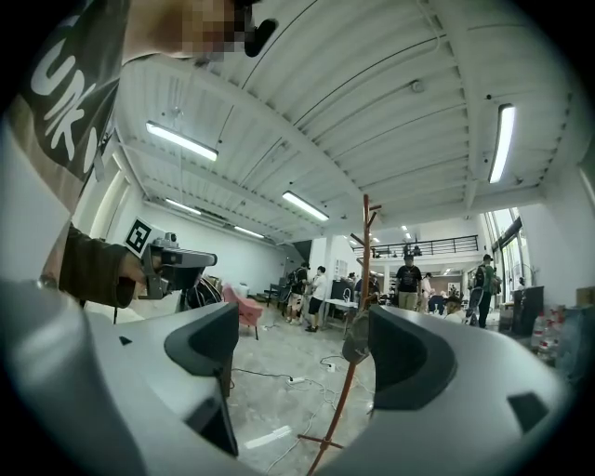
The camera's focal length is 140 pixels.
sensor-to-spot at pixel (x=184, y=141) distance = 138 cm
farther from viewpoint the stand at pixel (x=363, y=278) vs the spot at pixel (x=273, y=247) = The spot at pixel (x=273, y=247)
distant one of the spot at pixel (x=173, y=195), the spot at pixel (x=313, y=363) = The spot at pixel (x=173, y=195)
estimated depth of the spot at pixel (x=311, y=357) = 183 cm
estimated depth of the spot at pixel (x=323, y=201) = 300 cm
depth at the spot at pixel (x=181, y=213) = 414 cm
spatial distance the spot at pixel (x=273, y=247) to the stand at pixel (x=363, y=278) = 535 cm
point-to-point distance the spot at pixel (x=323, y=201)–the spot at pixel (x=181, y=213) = 484 cm
